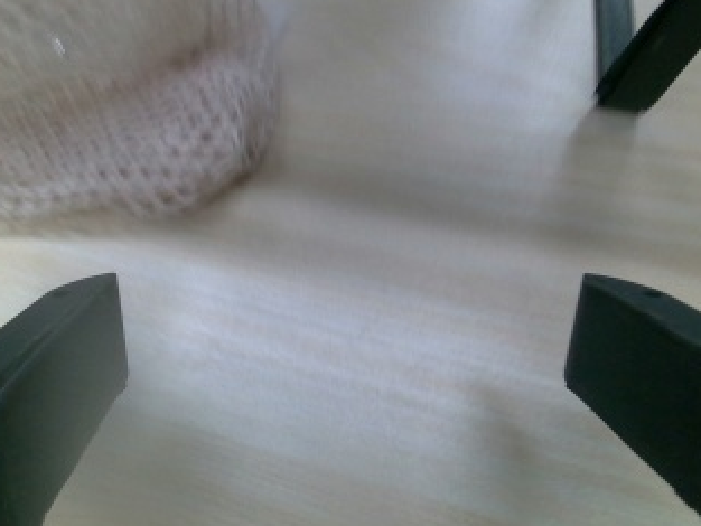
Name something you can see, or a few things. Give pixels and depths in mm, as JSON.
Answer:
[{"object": "table leg", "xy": [648, 48], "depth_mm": 142}]

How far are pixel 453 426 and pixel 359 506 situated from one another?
0.027 m

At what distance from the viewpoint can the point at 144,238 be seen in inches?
5.05

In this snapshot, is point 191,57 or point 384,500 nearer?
point 384,500

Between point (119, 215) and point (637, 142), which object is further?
point (637, 142)

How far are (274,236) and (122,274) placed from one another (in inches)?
1.64

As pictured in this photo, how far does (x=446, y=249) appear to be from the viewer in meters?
0.135

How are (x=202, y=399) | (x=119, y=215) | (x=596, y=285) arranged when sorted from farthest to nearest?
(x=119, y=215) → (x=202, y=399) → (x=596, y=285)

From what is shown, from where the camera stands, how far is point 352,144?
151mm

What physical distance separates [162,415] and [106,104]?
0.099 metres

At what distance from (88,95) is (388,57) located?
3.97 inches

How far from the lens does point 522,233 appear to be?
0.457ft

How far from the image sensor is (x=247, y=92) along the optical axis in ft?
0.456

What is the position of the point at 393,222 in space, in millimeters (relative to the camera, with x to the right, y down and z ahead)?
(11, -11, 137)

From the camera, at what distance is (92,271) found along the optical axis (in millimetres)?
122

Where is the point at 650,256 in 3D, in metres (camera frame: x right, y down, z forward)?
(0.080, -0.002, 0.139)

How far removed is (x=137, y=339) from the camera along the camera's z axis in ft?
0.374

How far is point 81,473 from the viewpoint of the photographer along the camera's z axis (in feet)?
0.323
